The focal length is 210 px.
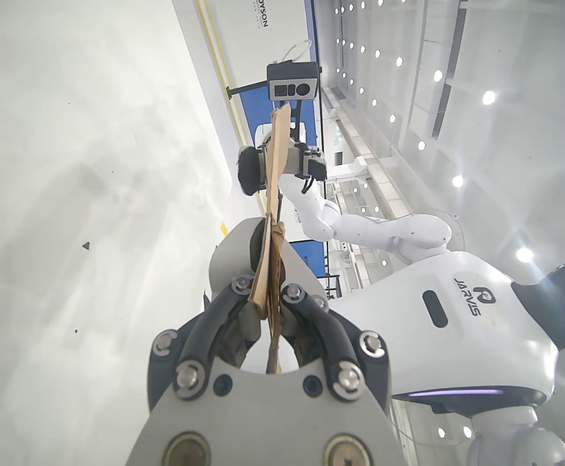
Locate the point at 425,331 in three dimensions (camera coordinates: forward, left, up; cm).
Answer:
(35.1, -26.9, -16.4)

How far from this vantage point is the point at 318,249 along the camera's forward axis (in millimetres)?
3775

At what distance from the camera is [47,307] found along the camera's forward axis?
0.17m

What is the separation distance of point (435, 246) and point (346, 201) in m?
6.27

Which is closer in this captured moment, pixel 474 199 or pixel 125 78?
pixel 125 78

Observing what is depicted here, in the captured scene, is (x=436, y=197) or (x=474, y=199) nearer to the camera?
(x=474, y=199)

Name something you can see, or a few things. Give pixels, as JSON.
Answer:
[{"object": "carton", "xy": [276, 146]}]

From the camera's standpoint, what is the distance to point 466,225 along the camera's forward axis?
399.0 centimetres

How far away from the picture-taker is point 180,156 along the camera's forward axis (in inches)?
16.33

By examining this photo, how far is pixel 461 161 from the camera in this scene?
150.53 inches

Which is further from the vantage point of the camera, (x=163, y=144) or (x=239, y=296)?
(x=163, y=144)

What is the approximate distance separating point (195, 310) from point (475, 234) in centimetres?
531.5

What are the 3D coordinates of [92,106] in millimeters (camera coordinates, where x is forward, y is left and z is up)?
(231, 207, 153)

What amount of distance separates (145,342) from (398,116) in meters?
6.71

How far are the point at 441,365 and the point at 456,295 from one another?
0.12 meters

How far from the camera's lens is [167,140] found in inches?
14.81

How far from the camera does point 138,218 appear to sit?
0.29 m

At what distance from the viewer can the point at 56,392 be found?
16.2 cm
